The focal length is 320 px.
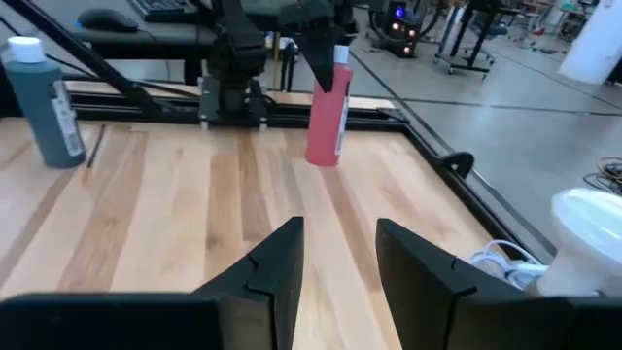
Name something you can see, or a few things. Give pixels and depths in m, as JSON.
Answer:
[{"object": "table", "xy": [224, 209], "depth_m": 0.422}]

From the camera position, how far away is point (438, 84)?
408.5 centimetres

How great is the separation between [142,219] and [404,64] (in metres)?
4.820

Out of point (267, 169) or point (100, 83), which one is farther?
point (100, 83)

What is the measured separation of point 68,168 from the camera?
43.6 cm

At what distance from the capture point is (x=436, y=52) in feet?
17.246

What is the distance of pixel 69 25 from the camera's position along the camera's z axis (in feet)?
2.269

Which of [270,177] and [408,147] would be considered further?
[408,147]

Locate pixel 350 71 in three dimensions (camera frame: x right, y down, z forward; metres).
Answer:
(0.052, -0.139, 0.415)

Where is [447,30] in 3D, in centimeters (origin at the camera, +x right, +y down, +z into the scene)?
(215.1, -230.2, 493.6)

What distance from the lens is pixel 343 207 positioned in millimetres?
465

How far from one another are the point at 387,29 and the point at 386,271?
18.254ft

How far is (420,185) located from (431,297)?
50.7cm

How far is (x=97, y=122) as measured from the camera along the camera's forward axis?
54.0 centimetres

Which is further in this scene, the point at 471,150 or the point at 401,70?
the point at 401,70

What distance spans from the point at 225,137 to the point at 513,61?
6.224m

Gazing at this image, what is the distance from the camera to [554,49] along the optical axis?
5.322 meters

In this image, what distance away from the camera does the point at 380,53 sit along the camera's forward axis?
485.5 cm
